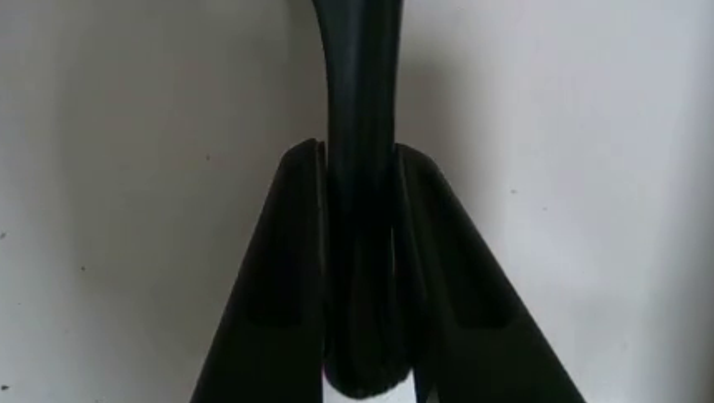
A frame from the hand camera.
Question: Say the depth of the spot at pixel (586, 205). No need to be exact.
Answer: About 17 cm

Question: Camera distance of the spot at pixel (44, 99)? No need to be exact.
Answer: About 12 cm

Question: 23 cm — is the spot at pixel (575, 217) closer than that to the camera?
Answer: Yes

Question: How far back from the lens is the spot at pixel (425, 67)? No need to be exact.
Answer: About 15 cm

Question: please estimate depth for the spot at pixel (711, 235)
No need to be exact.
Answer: About 17 cm

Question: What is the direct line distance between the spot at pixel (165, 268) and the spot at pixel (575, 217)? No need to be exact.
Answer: About 12 cm

